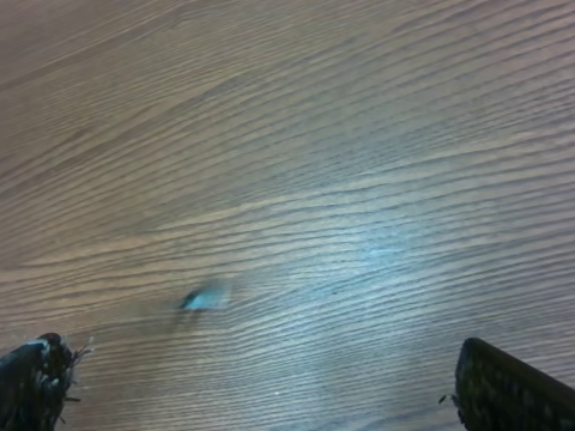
Operator: What depth does the camera see point x=573, y=381 at? Use cm.
Robot: In this image, the depth of point x=573, y=381 is roughly 23.5cm.
Operator: Point x=86, y=89 or point x=494, y=407: which one is farther away from the camera?
Robot: Comparing point x=494, y=407 and point x=86, y=89, the more distant object is point x=86, y=89.
Operator: Distance of point x=441, y=314 from the lens? Use cm.
Robot: The z-distance from the camera to point x=441, y=314 is 25.9cm.
Operator: So how far away from us is point x=286, y=322 in this picture? Use cm.
Robot: From where the picture was taken, point x=286, y=322 is about 28.0cm away.
Operator: From the camera, how far is point x=392, y=46? Use cm.
Robot: From the lens, point x=392, y=46 is about 31.5cm away.
Operator: Would point x=418, y=192 be more than 20cm from the camera in this shot?
Robot: yep
Operator: What distance is there between point x=441, y=314 and point x=86, y=89? Use cm.
Robot: Going straight from point x=441, y=314 to point x=86, y=89 covers 38.0cm.
